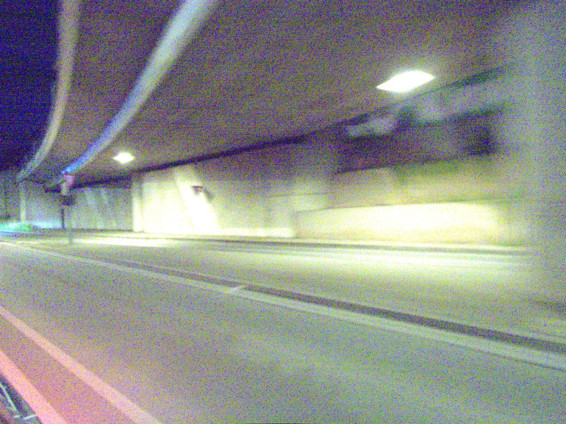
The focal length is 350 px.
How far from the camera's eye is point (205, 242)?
62.6 ft

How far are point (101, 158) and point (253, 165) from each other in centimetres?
917

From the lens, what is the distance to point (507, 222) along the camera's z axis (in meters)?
11.9

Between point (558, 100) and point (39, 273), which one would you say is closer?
point (558, 100)

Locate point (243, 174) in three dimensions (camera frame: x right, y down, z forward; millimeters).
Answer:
(-2240, -2072, 20019)

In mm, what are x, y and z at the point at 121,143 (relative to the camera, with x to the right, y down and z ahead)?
(-7797, -3209, 16950)

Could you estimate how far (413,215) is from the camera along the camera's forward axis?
45.7 ft

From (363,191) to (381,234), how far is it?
2647 mm

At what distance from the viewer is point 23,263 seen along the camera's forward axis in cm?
1206

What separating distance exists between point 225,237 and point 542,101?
17.5 m

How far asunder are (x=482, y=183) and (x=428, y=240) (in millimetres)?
2897

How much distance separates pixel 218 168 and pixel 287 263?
13.6 metres

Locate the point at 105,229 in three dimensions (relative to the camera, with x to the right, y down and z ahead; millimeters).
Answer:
(-16444, 1531, 32685)

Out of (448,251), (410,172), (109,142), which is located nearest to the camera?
(448,251)

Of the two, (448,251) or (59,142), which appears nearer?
(448,251)

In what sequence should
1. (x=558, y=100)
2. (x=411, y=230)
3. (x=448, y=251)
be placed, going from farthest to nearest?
1. (x=411, y=230)
2. (x=448, y=251)
3. (x=558, y=100)

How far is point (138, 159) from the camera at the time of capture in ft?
71.9

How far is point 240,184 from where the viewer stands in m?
20.2

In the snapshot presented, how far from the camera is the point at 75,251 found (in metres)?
14.1

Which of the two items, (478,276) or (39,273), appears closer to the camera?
(478,276)

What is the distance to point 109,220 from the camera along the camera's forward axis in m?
32.3

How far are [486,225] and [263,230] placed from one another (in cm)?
1069

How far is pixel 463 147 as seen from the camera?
49.1 feet
